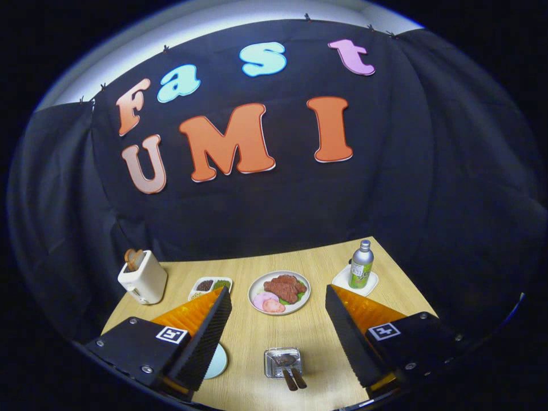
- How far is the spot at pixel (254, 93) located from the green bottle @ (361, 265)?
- ~74.7 cm
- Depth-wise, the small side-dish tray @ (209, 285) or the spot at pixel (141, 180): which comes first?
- the small side-dish tray @ (209, 285)
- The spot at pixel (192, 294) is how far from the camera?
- ~55.5 cm
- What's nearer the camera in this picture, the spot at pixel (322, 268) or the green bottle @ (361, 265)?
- the green bottle @ (361, 265)
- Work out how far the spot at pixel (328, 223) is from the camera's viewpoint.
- ~78.8 cm
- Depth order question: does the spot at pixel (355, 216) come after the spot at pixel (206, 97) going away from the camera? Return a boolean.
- true
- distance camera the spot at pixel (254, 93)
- ~58.7 cm
